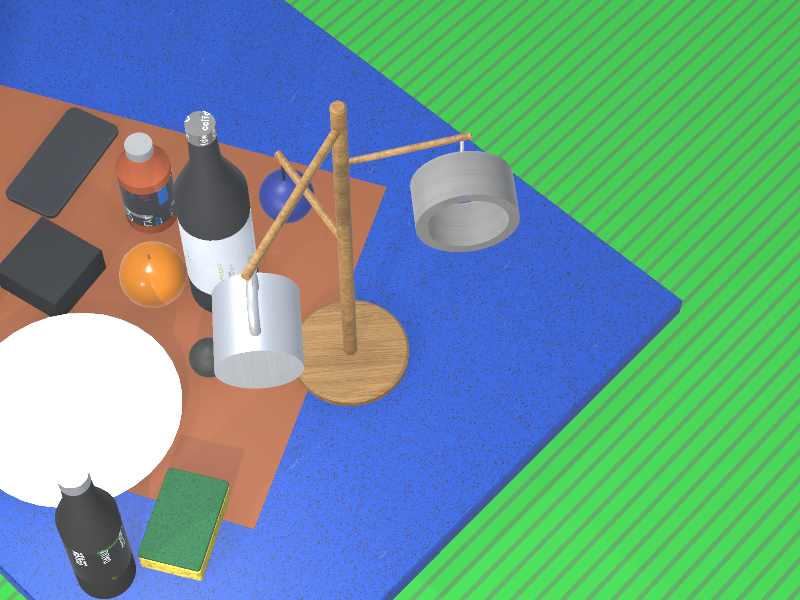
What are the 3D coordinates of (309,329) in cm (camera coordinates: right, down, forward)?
(-9.7, 3.2, 203.6)

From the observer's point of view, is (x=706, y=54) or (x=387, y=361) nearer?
(x=387, y=361)

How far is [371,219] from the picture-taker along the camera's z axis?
2124mm

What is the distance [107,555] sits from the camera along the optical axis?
1.812 m

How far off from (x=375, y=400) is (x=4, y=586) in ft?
3.173

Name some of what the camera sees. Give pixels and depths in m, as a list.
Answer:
- ball (279, 194): 1.906 m
- mug (257, 331): 1.622 m

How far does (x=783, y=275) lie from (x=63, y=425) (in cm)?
140.8

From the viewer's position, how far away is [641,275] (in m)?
2.087

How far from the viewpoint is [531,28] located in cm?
325.7

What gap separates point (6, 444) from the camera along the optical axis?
1.974m

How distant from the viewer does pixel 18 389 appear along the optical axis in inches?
79.15

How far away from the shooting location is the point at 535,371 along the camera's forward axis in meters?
2.026

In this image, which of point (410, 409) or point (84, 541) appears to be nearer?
point (84, 541)

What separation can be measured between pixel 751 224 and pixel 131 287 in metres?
1.342

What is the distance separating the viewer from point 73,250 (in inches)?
81.06

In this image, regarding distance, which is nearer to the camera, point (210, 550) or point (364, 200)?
point (210, 550)

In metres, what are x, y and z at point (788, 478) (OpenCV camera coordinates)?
(0.579, 0.266, 2.824)

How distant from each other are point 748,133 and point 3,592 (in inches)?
55.40
